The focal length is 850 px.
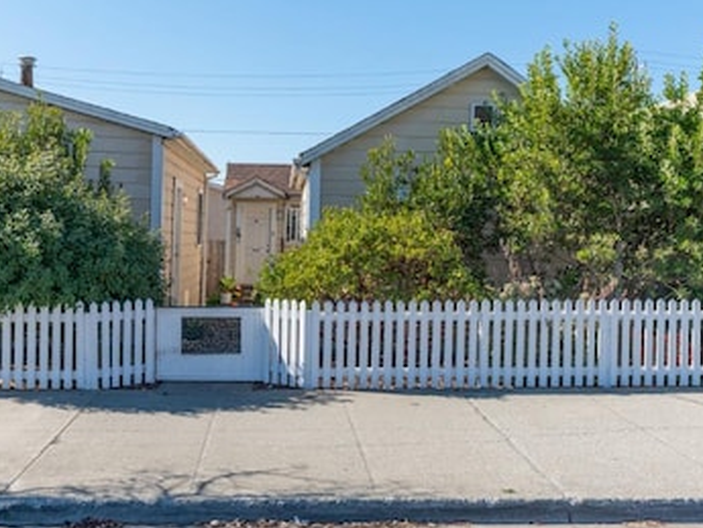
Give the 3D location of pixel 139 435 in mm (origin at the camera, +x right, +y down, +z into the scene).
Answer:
(-1822, 1469, 7208)

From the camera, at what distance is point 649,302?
9711 mm

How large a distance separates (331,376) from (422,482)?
332 cm

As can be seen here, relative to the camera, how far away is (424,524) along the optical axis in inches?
221

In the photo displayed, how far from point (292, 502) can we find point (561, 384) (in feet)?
15.8

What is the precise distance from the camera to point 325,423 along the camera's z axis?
305 inches

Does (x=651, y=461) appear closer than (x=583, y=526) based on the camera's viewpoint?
No

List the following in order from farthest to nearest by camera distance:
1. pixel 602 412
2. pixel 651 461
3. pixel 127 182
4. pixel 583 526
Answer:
pixel 127 182 → pixel 602 412 → pixel 651 461 → pixel 583 526

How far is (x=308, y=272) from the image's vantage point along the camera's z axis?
9.86 meters

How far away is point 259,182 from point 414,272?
15.9 meters

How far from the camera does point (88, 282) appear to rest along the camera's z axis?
898 centimetres

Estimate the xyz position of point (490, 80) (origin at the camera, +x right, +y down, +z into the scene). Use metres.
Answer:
(2.36, -3.14, 14.67)

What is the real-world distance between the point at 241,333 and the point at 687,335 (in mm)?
4958

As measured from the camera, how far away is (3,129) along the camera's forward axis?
10788mm

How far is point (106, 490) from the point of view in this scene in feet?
18.9

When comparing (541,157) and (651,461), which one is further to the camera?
(541,157)

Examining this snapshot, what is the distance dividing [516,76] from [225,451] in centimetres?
963

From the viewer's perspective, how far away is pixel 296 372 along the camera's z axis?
9.33 m

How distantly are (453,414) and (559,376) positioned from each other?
1913 millimetres

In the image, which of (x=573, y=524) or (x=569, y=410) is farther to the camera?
(x=569, y=410)

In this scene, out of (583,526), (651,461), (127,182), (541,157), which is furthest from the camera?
(127,182)

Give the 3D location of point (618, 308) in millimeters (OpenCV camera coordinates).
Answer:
(3025, 509, 9867)

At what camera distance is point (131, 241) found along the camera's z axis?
9.65m
